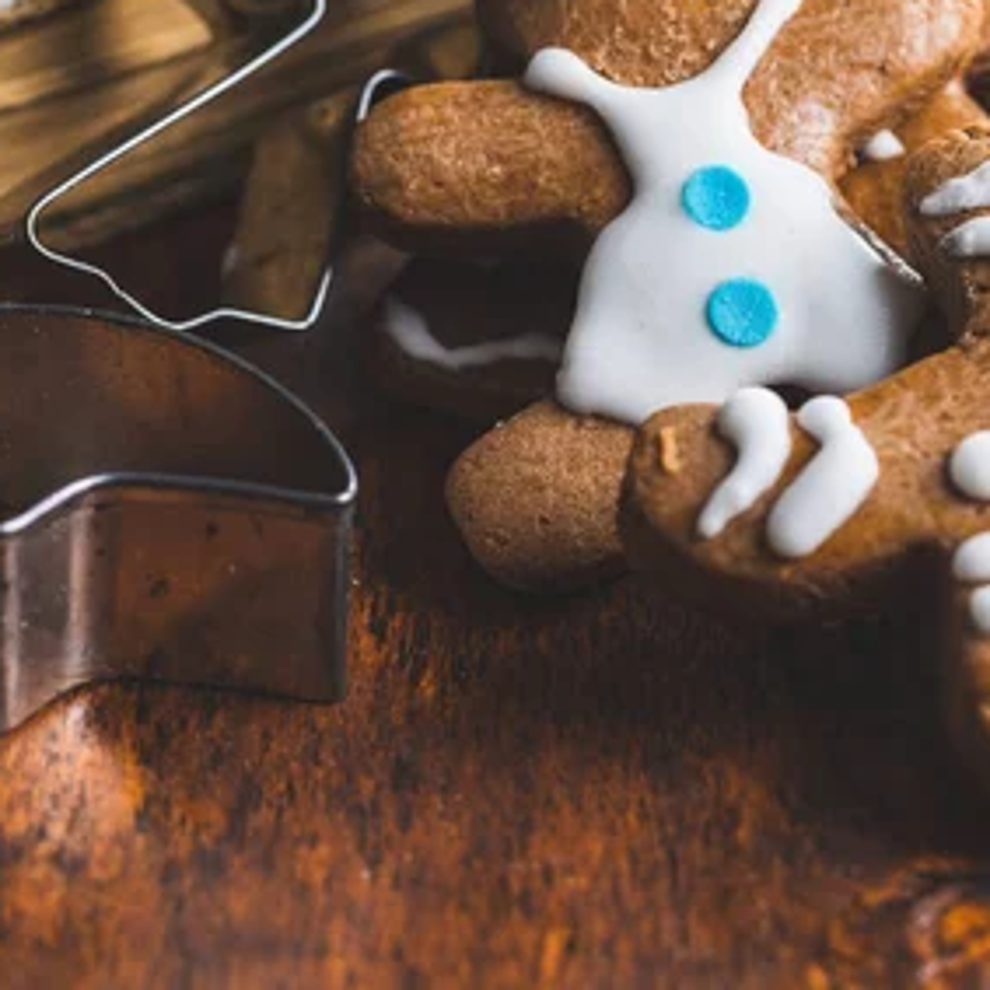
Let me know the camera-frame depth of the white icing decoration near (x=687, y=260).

Approximately 352 millimetres

